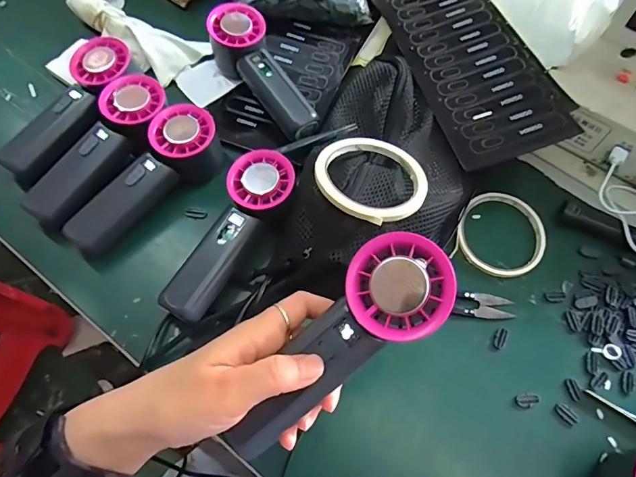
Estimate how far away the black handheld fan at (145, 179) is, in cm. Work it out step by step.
Opposite edges: (212, 118), (80, 251)
Real size ~ 17.1 cm
Apparent size = sqrt((212 - 80)**2 + (251 - 118)**2) = 187 px
Focal length ~ 430 px
Depth = focal length * real size / apparent size = 430 * 17.1 / 187 = 39.3 cm
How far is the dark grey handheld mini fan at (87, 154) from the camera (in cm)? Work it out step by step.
Opposite edges: (153, 79), (44, 228)
Real size ~ 17.1 cm
Apparent size = sqrt((153 - 44)**2 + (228 - 79)**2) = 185 px
Depth = focal length * real size / apparent size = 430 * 17.1 / 185 = 39.7 cm
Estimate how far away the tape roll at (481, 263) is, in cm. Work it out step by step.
Opposite edges: (455, 238), (546, 239)
Real size ~ 8.8 cm
Apparent size = sqrt((546 - 455)**2 + (239 - 238)**2) = 91 px
Depth = focal length * real size / apparent size = 430 * 8.8 / 91 = 41.6 cm
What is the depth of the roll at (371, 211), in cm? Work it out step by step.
Opposite edges: (315, 181), (428, 181)
Real size ~ 9.6 cm
Apparent size = 428 - 315 = 113 px
Depth = focal length * real size / apparent size = 430 * 9.6 / 113 = 36.5 cm
